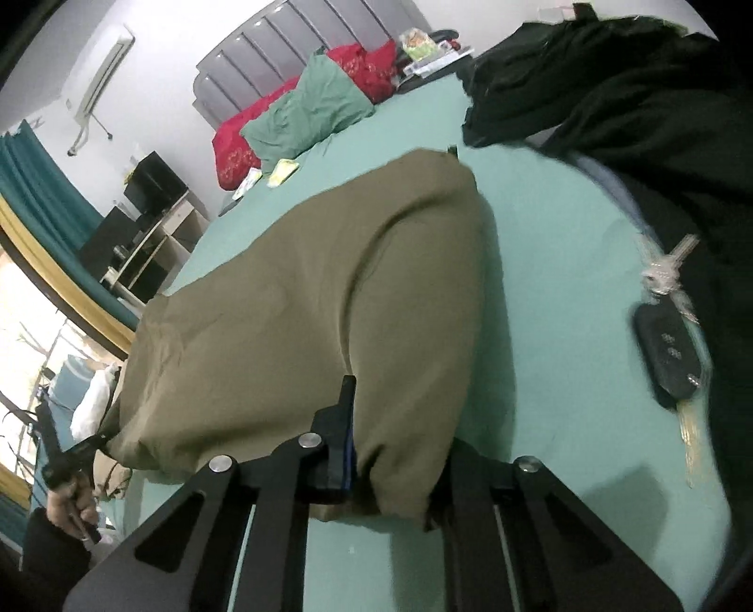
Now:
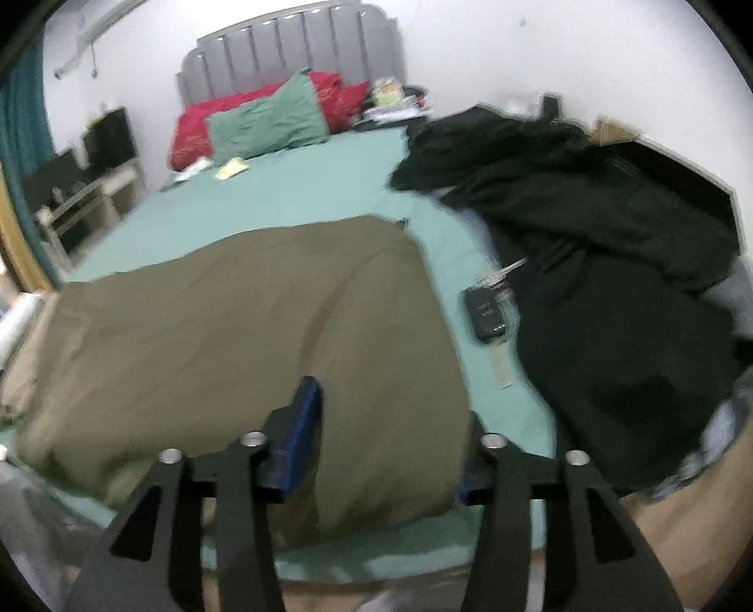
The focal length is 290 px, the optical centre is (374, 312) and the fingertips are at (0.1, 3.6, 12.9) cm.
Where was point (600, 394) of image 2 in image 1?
out of view
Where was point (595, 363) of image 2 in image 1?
out of view
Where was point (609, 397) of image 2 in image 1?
out of view
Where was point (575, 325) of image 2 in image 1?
out of view
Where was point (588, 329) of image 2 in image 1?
out of view
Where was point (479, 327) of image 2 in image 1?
[662, 374]
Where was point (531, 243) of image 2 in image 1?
[700, 208]
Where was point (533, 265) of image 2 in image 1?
[711, 248]
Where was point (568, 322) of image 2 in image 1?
out of view
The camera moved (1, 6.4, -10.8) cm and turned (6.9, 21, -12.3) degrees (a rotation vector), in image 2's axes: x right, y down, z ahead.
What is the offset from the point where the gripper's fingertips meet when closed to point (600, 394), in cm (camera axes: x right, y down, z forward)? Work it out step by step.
Match in image 1: out of view, so can't triangulate
Estimated depth ≈ 16.6 cm
Right of the camera ≈ 17.4 cm
Down from the camera ≈ 6.3 cm
Offset = (right, down, depth) - fingertips = (17.4, 6.3, 16.6) - (0.1, 3.6, 12.9) = (17.3, 2.7, 3.7) cm
Between the fingers? no
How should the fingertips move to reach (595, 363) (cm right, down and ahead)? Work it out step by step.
Match in image 1: out of view, so can't triangulate
Estimated depth ≈ 18.2 cm
Right of the camera ≈ 17.8 cm
Down from the camera ≈ 4.1 cm
Offset = (right, down, depth) - fingertips = (17.8, 4.1, 18.2) - (0.1, 3.6, 12.9) = (17.7, 0.5, 5.3) cm
Between the fingers? no
